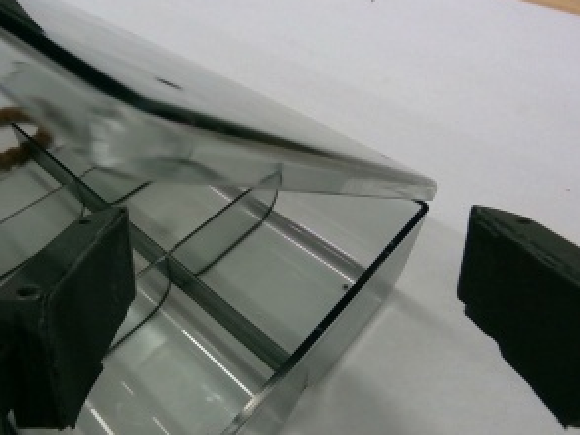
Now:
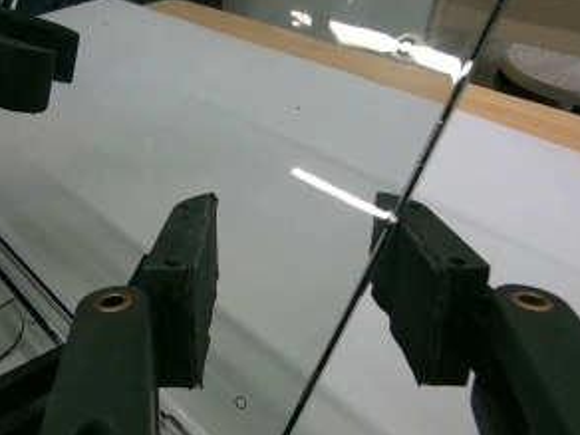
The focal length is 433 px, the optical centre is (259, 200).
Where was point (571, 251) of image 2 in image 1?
out of view
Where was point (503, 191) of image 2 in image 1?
[571, 60]
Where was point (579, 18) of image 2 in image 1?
out of view
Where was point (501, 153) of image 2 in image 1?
[566, 33]
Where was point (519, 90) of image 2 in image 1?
hidden
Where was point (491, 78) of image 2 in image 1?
hidden
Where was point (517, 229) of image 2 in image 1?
out of view
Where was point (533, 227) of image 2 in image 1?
out of view
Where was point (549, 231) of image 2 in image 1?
out of view
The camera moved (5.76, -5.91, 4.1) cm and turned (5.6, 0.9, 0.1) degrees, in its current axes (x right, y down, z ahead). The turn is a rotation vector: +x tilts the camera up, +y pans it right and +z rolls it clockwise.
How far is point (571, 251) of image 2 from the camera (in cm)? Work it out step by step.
Match in image 1: out of view, so can't triangulate
Estimated depth ≈ 21.4 cm
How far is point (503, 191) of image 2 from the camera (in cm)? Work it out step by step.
Match in image 1: (571, 60)
Lens distortion: small
Without the rotation = (571, 60) rotated by (-5.6, -0.9, -0.1) degrees = (553, 106)
Parallax in y = 106 - 191 = -85 px
Pixels from centre = 106 - 200 = -94 px
Depth = (focal length · move down - pixels from centre · move ahead) / parallax = (433 · (-5.91) - (-94) · 4.1) / (-85) = (-2559.03 - (-385.4)) / (-85) = -2173.63 / (-85) = 25.6 cm
